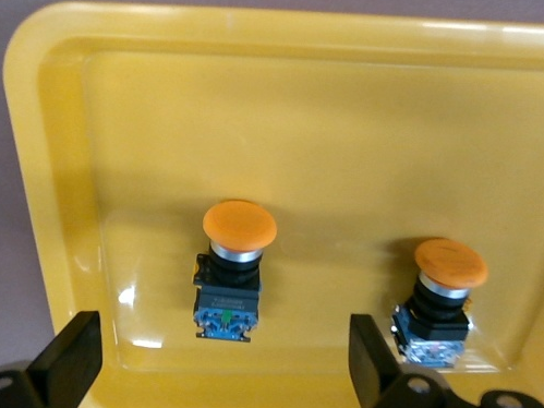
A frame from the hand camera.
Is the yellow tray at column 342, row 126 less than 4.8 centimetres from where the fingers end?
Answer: No
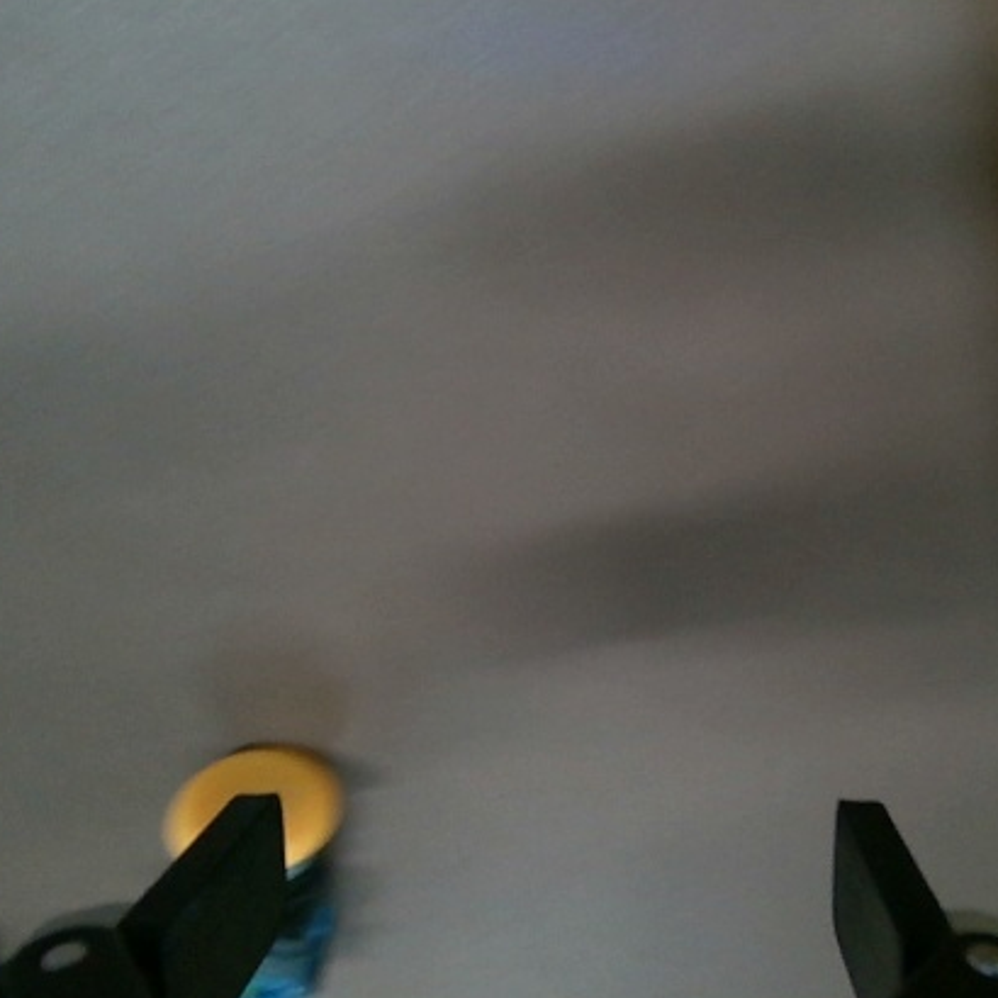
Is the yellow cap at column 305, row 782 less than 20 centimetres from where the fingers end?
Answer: Yes
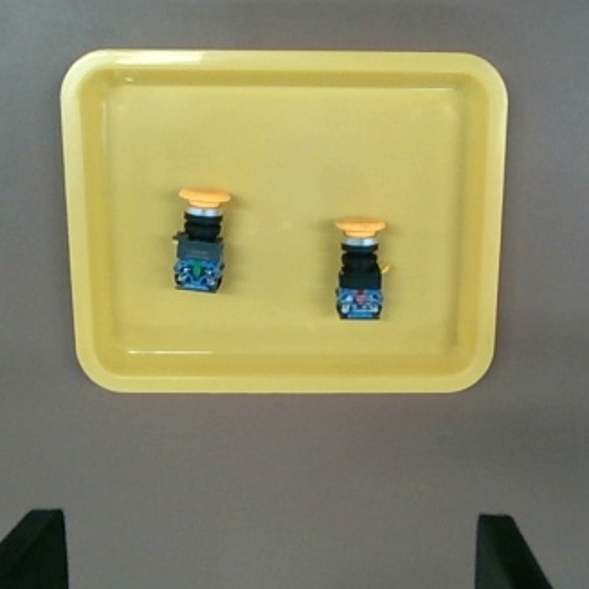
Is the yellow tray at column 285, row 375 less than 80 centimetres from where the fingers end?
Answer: Yes
